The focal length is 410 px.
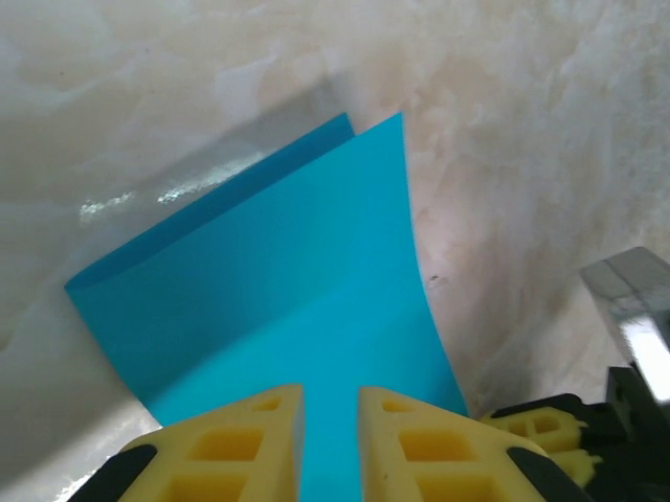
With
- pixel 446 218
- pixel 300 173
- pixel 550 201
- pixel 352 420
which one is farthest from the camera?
pixel 550 201

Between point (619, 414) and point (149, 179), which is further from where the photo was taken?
point (619, 414)

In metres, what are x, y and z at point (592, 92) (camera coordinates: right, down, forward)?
(0.158, -0.097, 0.244)

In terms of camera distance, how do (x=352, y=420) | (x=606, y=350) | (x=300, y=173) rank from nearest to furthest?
1. (x=300, y=173)
2. (x=352, y=420)
3. (x=606, y=350)

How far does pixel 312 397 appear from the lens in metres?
0.13

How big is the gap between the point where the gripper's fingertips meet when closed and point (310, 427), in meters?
0.05

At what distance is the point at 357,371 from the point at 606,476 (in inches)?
3.44

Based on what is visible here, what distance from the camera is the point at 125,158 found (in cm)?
9.3

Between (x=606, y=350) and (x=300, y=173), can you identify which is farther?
(x=606, y=350)

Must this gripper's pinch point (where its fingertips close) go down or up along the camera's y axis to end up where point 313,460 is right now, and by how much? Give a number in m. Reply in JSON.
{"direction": "down", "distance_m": 0.034}

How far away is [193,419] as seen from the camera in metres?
0.07

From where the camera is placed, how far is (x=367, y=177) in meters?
0.14

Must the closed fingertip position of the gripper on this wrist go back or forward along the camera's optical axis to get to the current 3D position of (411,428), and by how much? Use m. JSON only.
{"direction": "back", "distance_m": 0.023}

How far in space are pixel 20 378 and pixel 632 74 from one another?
36.9 centimetres

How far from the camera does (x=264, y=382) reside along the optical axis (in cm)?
12.1

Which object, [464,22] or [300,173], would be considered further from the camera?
[464,22]

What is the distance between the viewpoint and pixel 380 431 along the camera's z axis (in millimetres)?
69

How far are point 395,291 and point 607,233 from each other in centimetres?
21.2

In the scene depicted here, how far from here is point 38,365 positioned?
0.09 meters

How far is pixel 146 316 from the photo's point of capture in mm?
98

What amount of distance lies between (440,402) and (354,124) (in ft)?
0.40

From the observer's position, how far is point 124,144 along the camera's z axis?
0.303ft

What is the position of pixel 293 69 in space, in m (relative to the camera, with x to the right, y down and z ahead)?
(-0.010, -0.053, 0.118)

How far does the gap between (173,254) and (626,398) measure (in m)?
0.17

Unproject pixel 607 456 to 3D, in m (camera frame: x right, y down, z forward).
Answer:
(0.096, 0.069, 0.139)

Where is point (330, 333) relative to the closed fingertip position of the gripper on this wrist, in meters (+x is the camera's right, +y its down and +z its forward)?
(0.000, -0.009, 0.041)

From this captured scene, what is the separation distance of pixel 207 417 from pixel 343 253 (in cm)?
7.4
